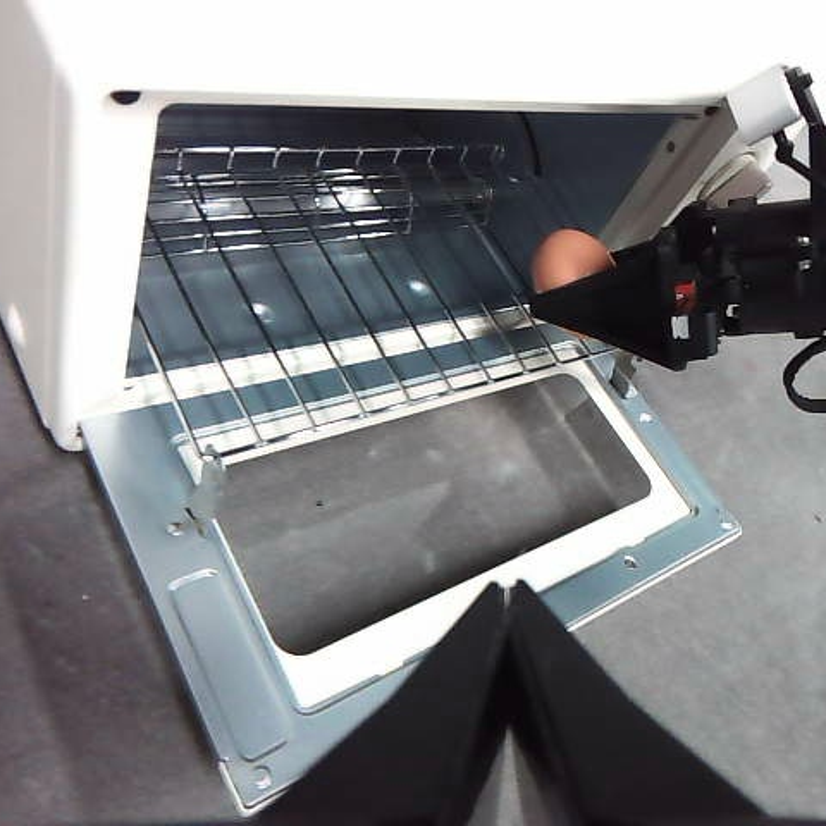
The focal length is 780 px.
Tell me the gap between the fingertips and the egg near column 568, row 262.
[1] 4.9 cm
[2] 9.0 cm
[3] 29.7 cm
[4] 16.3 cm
3
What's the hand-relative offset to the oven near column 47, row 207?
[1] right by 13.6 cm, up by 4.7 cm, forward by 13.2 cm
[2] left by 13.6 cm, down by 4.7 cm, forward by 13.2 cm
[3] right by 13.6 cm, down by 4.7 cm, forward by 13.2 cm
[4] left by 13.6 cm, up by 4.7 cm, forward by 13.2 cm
4
